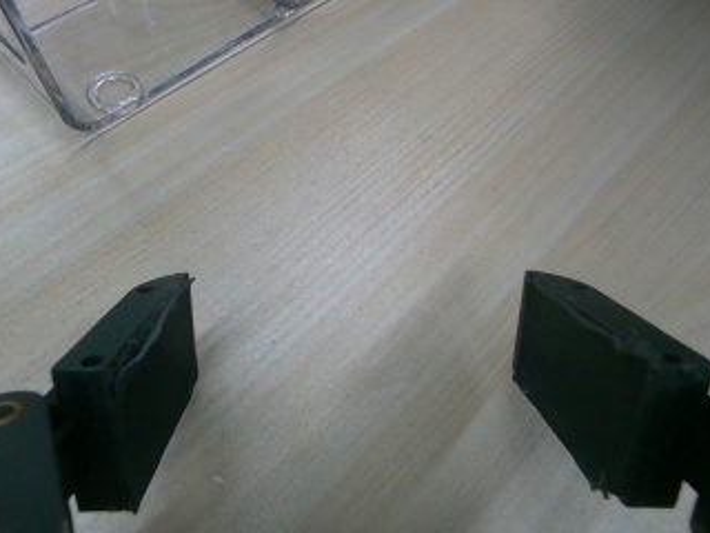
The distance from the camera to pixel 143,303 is 7.7 centimeters.
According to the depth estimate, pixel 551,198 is 14.7 centimeters from the camera.
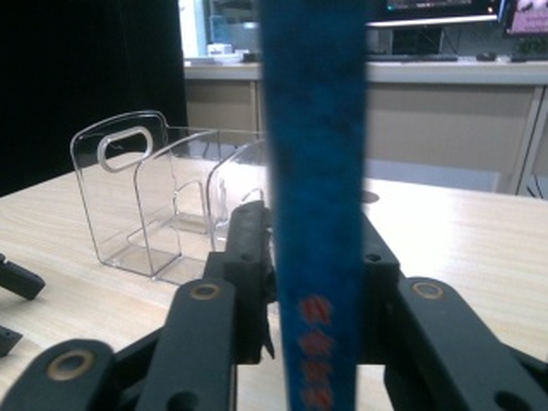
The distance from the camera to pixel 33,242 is 45.4 centimeters.
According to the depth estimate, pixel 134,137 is 42.0 centimeters from the camera.
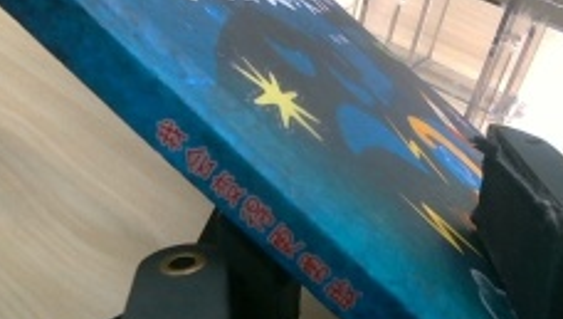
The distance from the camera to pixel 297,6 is 17.6 centimeters.
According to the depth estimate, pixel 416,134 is 15.7 centimeters from the camera.
